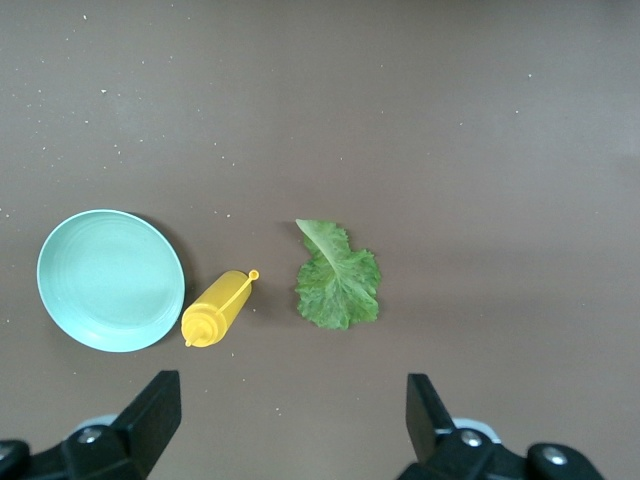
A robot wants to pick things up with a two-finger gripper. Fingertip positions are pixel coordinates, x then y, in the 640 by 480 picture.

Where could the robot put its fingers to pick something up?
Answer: [[184, 298], [235, 335]]

